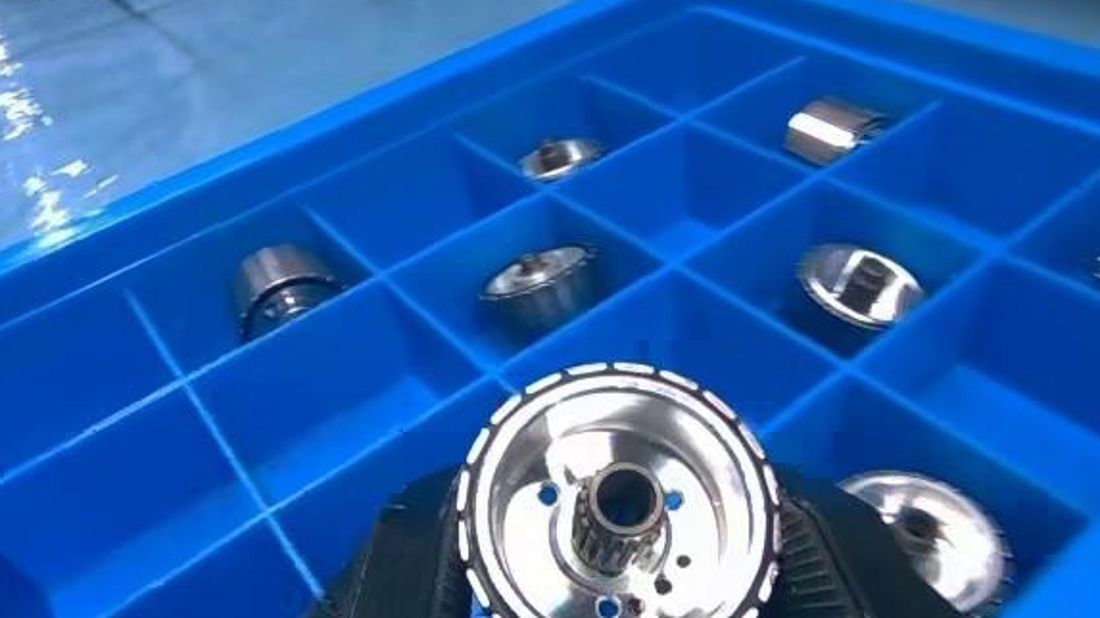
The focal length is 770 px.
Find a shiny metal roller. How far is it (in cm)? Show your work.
Position in the image: (617, 505)
Opposite edges: (459, 523), (778, 523)
Span in the image = 778 − 459 = 319 px
Physical span ≈ 3.5 cm
Depth = focal length × physical span ÷ span in the image = 770 × 3.5 ÷ 319 = 8.4 cm
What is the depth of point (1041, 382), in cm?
18.0
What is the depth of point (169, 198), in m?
0.191
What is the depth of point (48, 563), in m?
0.172
